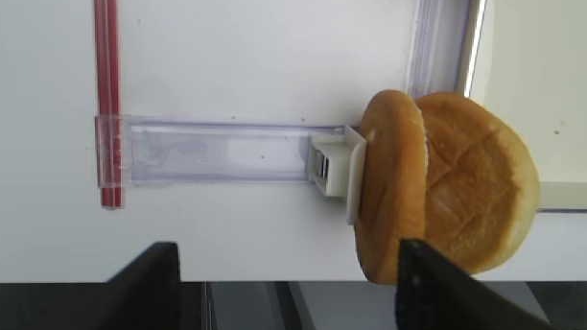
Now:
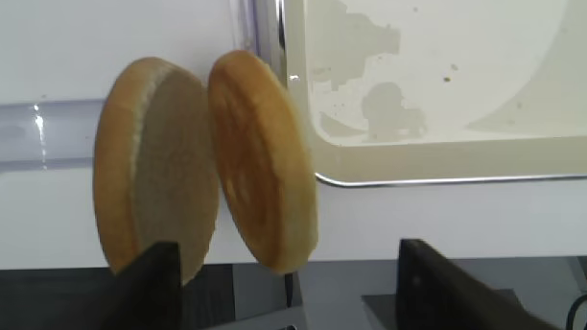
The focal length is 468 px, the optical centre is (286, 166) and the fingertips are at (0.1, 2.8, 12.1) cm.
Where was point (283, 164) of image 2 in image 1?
[523, 176]
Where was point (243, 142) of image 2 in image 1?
[459, 161]
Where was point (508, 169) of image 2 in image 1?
out of view
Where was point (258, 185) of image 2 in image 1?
[474, 196]
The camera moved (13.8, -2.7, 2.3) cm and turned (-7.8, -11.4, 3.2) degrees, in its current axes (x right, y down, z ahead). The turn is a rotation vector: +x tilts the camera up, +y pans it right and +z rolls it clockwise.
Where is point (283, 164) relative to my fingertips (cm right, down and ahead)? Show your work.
Match in image 1: (523, 176)
Lens distortion: small
Corrected for the turn = (523, 176) rotated by (7.8, 11.4, -3.2) degrees = (656, 91)
Shift in x = 656 - 283 = 373 px
Pixels from centre = 656 - 286 = 370 px
Depth = (focal length * move right - pixels from centre * move ahead) / shift = (468 * 13.8 - 370 * 2.3) / 373 = (6458.4 - 851) / 373 = 5607.4 / 373 = 15.0 cm
Right of the camera = (x - centre x) * depth / focal length = (283 - 286) * 15.0 / 468 = -0.1 cm
Down from the camera = (y - centre y) * depth / focal length = (164 - 166) * 15.0 / 468 = -0.1 cm
Offset = (right, down, depth) - fingertips = (-0.1, -0.1, 15.0) - (0.1, 2.8, 12.1) = (-0.2, -2.9, 2.9) cm
If I closed now, would that point be between the fingertips? no
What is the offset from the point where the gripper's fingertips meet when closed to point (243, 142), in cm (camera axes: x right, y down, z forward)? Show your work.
Match in image 1: (459, 161)
Lens distortion: small
Corrected for the turn = (459, 161) rotated by (7.8, 11.4, -3.2) degrees = (576, 79)
Shift in x = 576 - 243 = 333 px
Pixels from centre = 576 - 286 = 290 px
Depth = (focal length * move right - pixels from centre * move ahead) / shift = (468 * 13.8 - 290 * 2.3) / 333 = (6458.4 - 667) / 333 = 5791.4 / 333 = 17.4 cm
Right of the camera = (x - centre x) * depth / focal length = (243 - 286) * 17.4 / 468 = -1.6 cm
Down from the camera = (y - centre y) * depth / focal length = (142 - 166) * 17.4 / 468 = -0.9 cm
Offset = (right, down, depth) - fingertips = (-1.6, -0.9, 17.4) - (0.1, 2.8, 12.1) = (-1.7, -3.7, 5.3) cm
If I closed now, would that point be between the fingertips? no
